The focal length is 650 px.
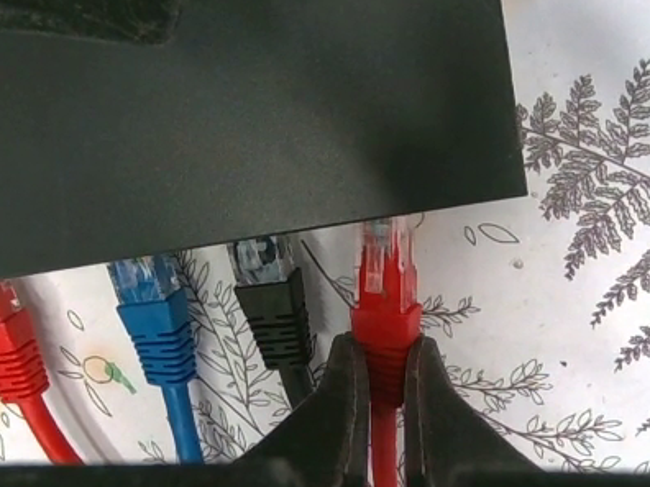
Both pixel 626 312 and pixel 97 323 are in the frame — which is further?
pixel 97 323

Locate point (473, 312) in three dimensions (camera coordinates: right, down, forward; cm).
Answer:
(3.5, 1.6, 14.8)

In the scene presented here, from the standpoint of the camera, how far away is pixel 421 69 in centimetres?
11.1

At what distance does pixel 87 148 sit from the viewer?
0.128m

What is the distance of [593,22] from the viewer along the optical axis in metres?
0.125

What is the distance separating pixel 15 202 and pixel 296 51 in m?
0.064

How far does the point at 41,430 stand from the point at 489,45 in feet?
0.472

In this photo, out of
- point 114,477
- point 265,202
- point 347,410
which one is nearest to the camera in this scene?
point 114,477

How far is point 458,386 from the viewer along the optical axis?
0.154m

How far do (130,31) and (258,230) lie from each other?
50mm

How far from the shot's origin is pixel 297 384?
0.151m

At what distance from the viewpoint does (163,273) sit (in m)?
0.151

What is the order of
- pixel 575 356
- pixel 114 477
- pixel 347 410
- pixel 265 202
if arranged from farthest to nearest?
1. pixel 575 356
2. pixel 265 202
3. pixel 347 410
4. pixel 114 477

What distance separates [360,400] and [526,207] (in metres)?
0.062

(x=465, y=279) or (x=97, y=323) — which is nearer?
(x=465, y=279)

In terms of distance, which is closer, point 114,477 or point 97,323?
point 114,477

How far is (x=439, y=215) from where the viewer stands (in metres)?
0.143

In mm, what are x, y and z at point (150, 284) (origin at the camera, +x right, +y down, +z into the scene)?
(-38, 9, 148)

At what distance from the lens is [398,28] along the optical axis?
110 millimetres

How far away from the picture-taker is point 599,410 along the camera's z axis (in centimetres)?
14.7

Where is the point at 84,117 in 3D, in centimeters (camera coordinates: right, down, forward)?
(-4.5, -2.3, 12.7)

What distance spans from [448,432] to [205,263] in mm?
89

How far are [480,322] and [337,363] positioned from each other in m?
0.044
